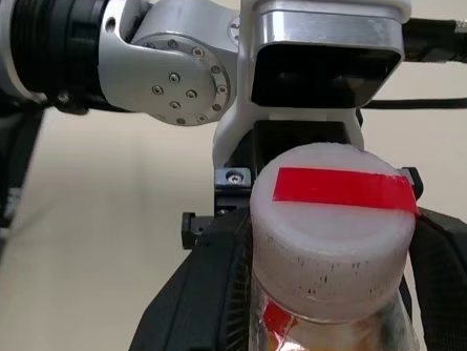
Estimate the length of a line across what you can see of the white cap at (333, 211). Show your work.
Real span: about 4.2 cm
Opposite edges: (333, 144), (333, 322)
Span in pixels = 322 - 144 = 178 px
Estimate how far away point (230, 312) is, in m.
0.066
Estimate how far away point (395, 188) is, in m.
0.095
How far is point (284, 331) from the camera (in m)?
0.096
